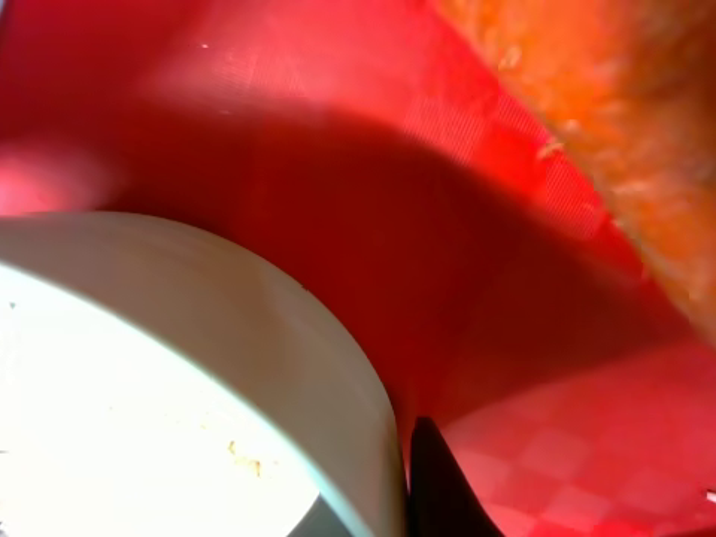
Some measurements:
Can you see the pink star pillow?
no

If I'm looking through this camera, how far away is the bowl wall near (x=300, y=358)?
around 7.5 cm

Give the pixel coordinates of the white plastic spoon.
no white plastic spoon in view

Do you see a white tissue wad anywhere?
no

